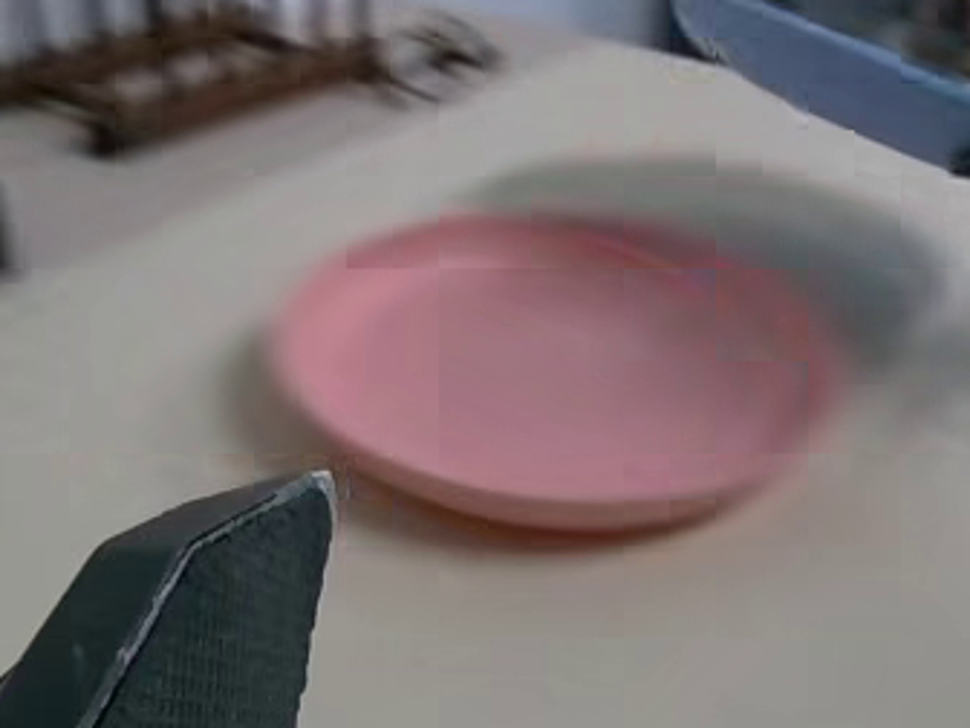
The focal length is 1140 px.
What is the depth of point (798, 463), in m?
0.376
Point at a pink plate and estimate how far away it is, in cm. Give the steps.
Position in the image: (596, 377)
Opposite edges: (271, 354), (833, 392)
Size in pixels = √((833 - 271)² + (392 - 354)²) = 563 px
Physical size ≈ 18.1 cm
Distance = focal length · physical size / size in pixels = 1140 · 18.1 / 563 = 36.7 cm
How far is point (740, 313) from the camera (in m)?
0.434
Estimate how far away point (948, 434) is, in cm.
39.9
